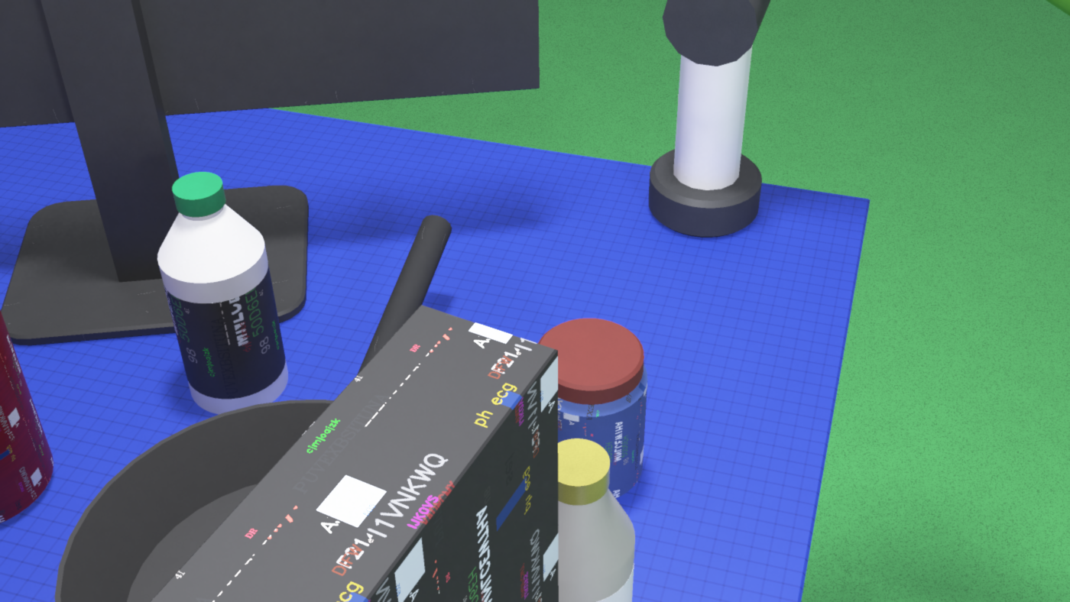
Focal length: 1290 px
How far into the scene is the monitor at (205, 70), counting from the camera? I need it in cm. Answer: 88.9 centimeters
Need to know the nearer one: the spot at pixel (113, 502) or the spot at pixel (863, 164). Answer: the spot at pixel (113, 502)
Check the photo: how much farther is the spot at pixel (1054, 323) than the spot at pixel (100, 206)? I need it in cm. Answer: 99.6 centimeters
Out of the spot at pixel (520, 95) and the bottle at (221, 300), which is closer in? Answer: the bottle at (221, 300)
Estimate, in the real 3D scene, the distance from the monitor at (205, 70) to the bottle at (221, 300). I need it in cm. Answer: 18.3 centimeters
how far is it the spot at pixel (520, 95) to the spot at pixel (650, 415)
I need it in cm. Answer: 165.4 centimeters
Distance of the spot at pixel (650, 415) from camera < 190 centimeters? Write 1 for yes and 0 for no. Answer: 1
